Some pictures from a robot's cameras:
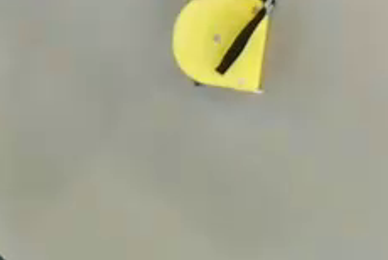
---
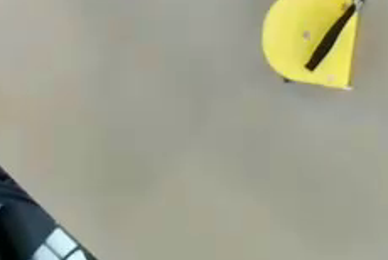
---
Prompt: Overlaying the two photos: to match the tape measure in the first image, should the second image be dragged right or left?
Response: Left

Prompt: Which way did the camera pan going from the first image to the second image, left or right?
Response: Left

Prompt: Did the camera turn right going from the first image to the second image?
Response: No

